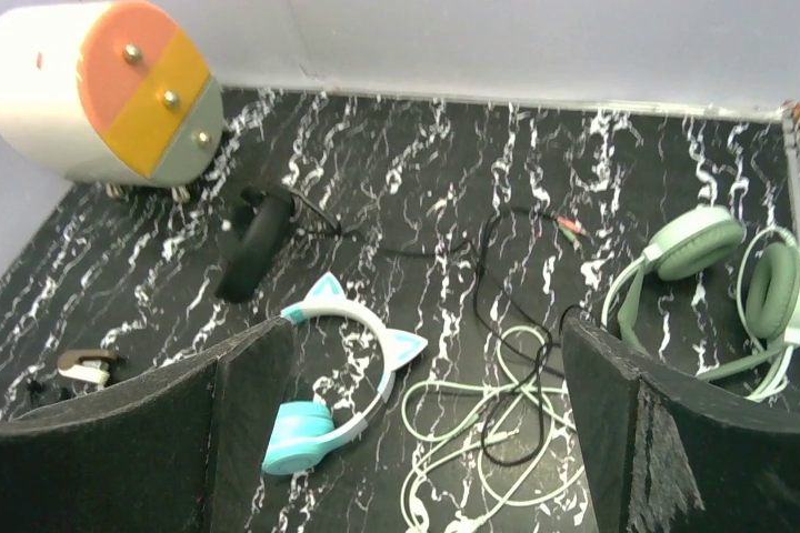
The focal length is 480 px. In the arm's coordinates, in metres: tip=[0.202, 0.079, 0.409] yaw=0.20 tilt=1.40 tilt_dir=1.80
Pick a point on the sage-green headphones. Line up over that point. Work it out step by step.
Sage-green headphones: at (702, 235)
Spot straight below the gripper: (501, 483)
Gap right in the picture ≈ 0.231 m
Gap up in the picture ≈ 0.222 m
Picture right, in the arm's axes = (cos(yaw), sin(yaw)) = (cos(0.20), sin(0.20)) = (0.980, 0.199)
Picture up, in the arm's axes = (-sin(yaw), cos(yaw)) = (-0.199, 0.980)
Move = gap right * picture right + gap up * picture up = 0.231 * (0.980, 0.199) + 0.222 * (-0.199, 0.980) = (0.182, 0.264) m
New position = tip + move = (0.202, 0.079) + (0.182, 0.264) = (0.384, 0.343) m
Length of the move = sqrt(0.182^2 + 0.264^2) = 0.321 m
Lined up already (within 0.02 m)? 0.321 >= 0.02, so no
